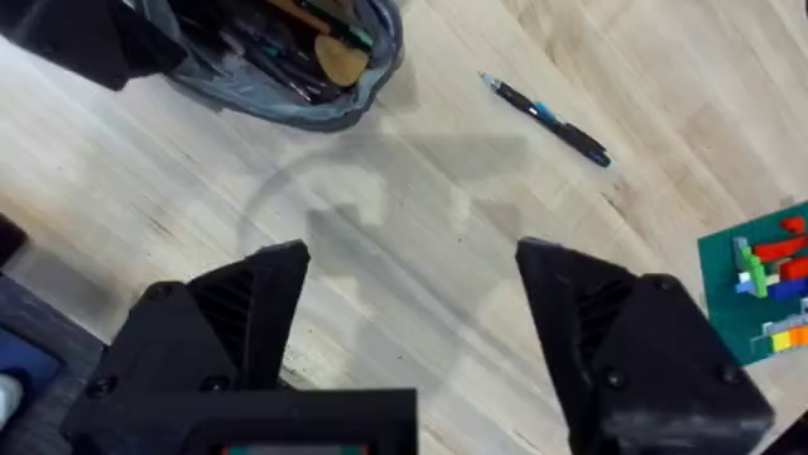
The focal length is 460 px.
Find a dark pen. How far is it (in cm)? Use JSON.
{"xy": [546, 116], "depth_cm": 40.8}
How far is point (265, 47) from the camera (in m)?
0.35
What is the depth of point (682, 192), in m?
0.45
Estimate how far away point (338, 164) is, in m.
0.40
